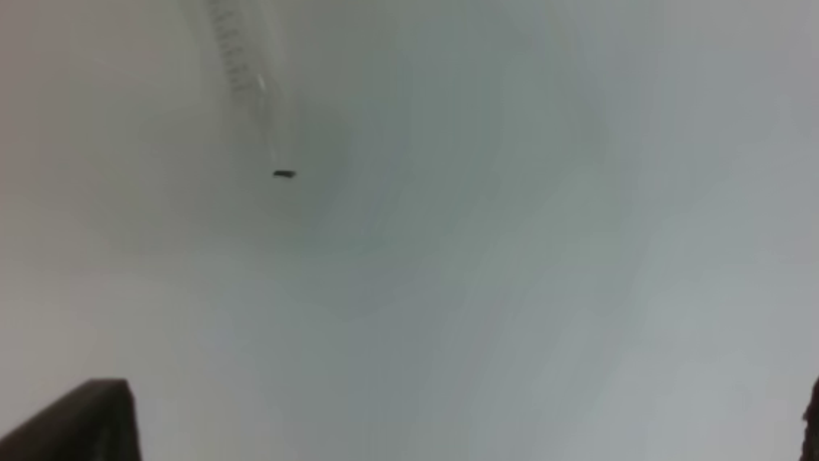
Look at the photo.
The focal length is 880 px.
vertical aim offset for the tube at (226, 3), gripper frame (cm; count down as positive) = -2
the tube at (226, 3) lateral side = left
